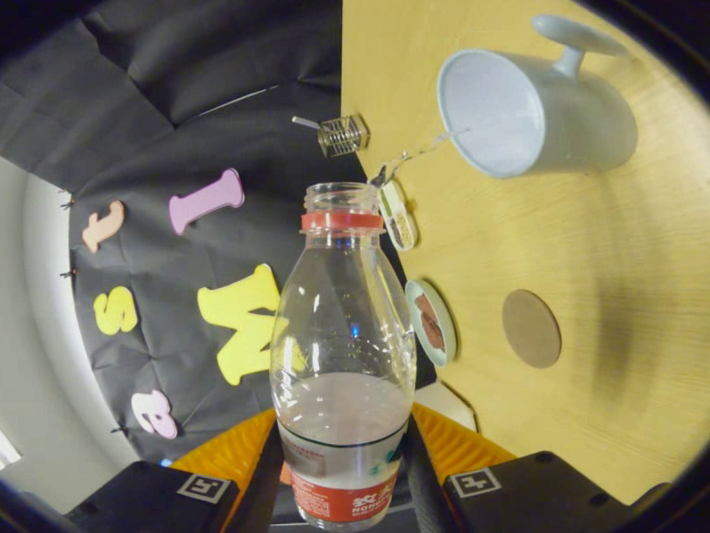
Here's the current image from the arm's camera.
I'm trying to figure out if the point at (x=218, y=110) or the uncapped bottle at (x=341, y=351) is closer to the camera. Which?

the uncapped bottle at (x=341, y=351)

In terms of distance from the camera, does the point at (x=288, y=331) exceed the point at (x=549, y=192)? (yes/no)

no

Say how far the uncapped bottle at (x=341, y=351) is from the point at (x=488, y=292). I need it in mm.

385 mm

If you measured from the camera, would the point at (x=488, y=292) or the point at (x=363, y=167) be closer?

the point at (x=488, y=292)

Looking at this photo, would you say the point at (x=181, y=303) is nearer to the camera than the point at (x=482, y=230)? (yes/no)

no

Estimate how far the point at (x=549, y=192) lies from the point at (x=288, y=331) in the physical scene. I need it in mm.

278 mm

